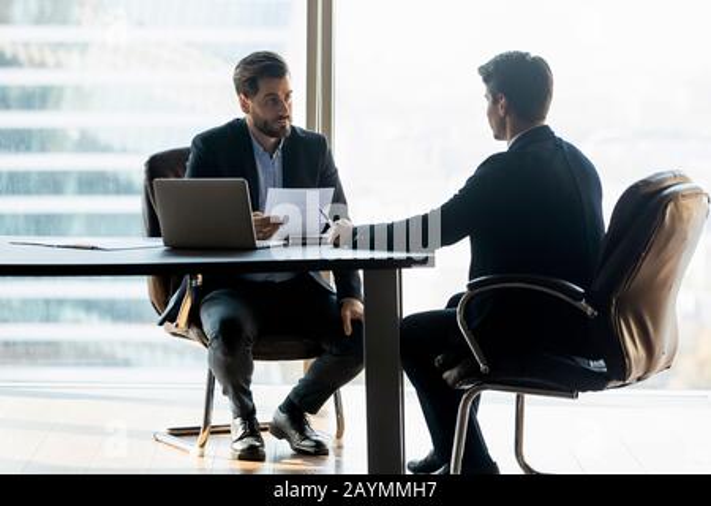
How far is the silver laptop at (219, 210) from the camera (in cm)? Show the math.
Endpoints: (154, 180), (269, 246)
Real size ≈ 34.2 cm
Size in pixels = √((269 − 154)² + (246 − 180)²) = 133 px
Focal length ≈ 2240 px
Distance from the camera = focal length × real size ÷ size in pixels = 2240 × 34.2 ÷ 133 = 576.0 cm
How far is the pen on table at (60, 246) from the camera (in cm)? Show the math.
Endpoints: (9, 243), (101, 247)
Real size ≈ 24.2 cm
Size in pixels = √((101 − 9)² + (247 − 243)²) = 92 px
Distance from the camera = focal length × real size ÷ size in pixels = 2240 × 24.2 ÷ 92 = 589.2 cm
